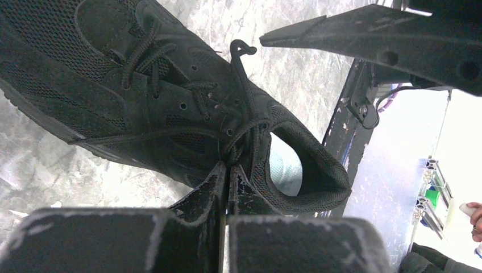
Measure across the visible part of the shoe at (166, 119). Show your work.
Real span ≈ 8.8 cm
Edge pixels: (150, 169), (195, 34)
Span in the image = √((195 − 150)² + (169 − 34)²) = 142 px
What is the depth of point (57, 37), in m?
0.11
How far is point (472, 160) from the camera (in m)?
0.86
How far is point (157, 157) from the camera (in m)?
0.15
